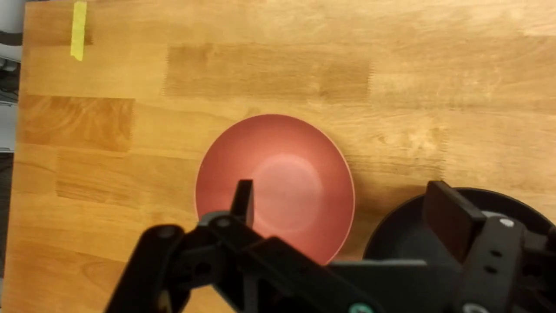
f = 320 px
Give the depth of the point at 235,23 relative to the camera.
Roughly 16.2 in

How far back from the lens is the point at 391,97?
Roughly 14.0 in

How far are the point at 235,23 and the point at 508,212 from each other?
Roughly 14.4 in

What's the distance between the point at 128,147 and the point at 521,70?
Roughly 19.1 in

If you stretched a string from the point at 391,97 straight to the point at 540,104, how long would it be?
Roughly 5.5 in

